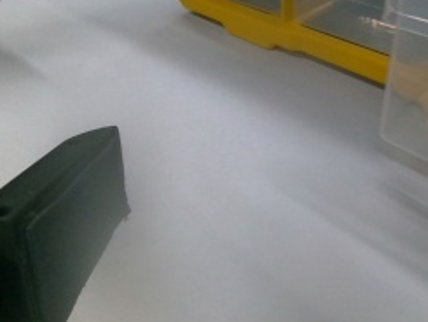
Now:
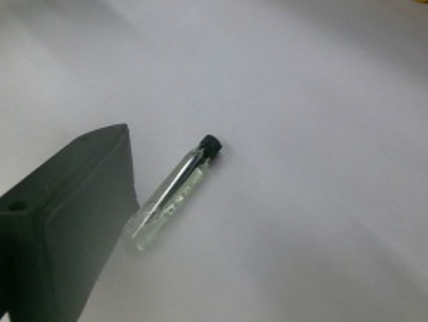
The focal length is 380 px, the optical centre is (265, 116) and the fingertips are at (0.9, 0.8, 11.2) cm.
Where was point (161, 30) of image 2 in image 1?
[70, 79]
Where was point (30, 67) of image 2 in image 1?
out of view
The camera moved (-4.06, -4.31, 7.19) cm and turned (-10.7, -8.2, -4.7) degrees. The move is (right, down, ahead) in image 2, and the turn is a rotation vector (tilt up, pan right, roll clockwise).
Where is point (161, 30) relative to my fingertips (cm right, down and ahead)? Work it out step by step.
Same point in image 1: (70, 79)
Lens distortion: small
Without the rotation = (70, 79) rotated by (10.7, 8.2, 4.7) degrees = (135, -4)
Parallax in y = -4 - 30 = -34 px
Pixels from centre = -4 - 116 = -120 px
Depth = (focal length * move down - pixels from centre * move ahead) / parallax = (380 * (-4.31) - (-120) * 7.19) / (-34) = (-1637.8 - (-862.8)) / (-34) = -775 / (-34) = 22.8 cm
Right of the camera = (x - centre x) * depth / focal length = (161 - 265) * 22.8 / 380 = -6.2 cm
Down from the camera = (y - centre y) * depth / focal length = (30 - 116) * 22.8 / 380 = -5.2 cm
From the fingertips = (right, down, depth) - fingertips = (-6.2, -5.2, 22.8) - (0.9, 0.8, 11.2) = (-7.1, -6.0, 11.6) cm
If I closed now, would that point be between the fingertips? no
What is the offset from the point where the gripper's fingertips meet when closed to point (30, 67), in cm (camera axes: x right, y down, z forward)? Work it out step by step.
Same point in image 1: out of view, so can't triangulate
Depth ≈ 20.8 cm
Right of the camera = (x - centre x) * depth / focal length = (30 - 265) * 20.8 / 380 = -12.9 cm
Down from the camera = (y - centre y) * depth / focal length = (67 - 116) * 20.8 / 380 = -2.7 cm
From the fingertips = (right, down, depth) - fingertips = (-12.9, -2.7, 20.8) - (0.9, 0.8, 11.2) = (-13.8, -3.5, 9.6) cm
If I closed now, would that point be between the fingertips? no
